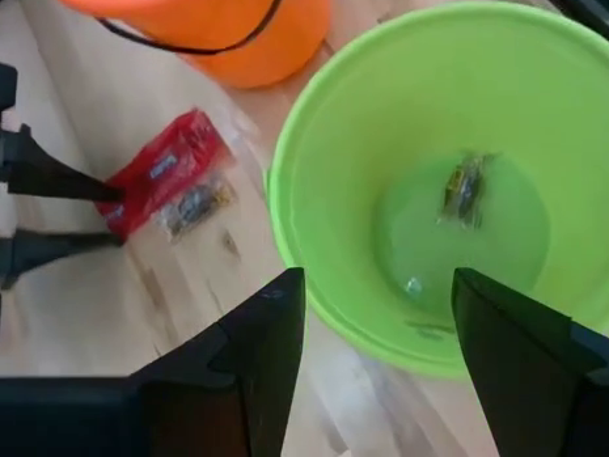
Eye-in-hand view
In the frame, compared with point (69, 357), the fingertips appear higher.
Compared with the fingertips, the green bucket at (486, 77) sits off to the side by 54 mm right.
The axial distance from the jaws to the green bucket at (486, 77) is 115 mm.
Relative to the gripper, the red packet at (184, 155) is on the left.
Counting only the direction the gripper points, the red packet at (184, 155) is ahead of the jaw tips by 226 mm.
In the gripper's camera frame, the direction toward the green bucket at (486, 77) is up.
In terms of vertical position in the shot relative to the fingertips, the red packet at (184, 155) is further up.
